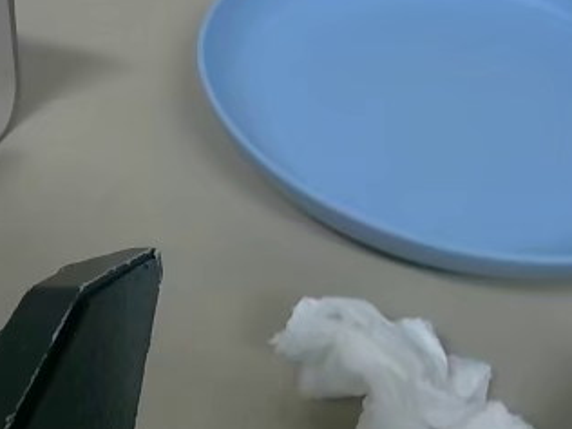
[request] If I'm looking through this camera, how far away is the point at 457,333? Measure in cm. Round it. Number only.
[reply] 19
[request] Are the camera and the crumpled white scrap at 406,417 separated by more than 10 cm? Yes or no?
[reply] yes
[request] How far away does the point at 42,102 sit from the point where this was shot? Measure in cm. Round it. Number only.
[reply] 24
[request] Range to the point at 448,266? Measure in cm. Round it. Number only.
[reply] 20
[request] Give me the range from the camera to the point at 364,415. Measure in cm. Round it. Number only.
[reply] 15
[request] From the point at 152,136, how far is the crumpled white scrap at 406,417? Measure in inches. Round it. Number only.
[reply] 5
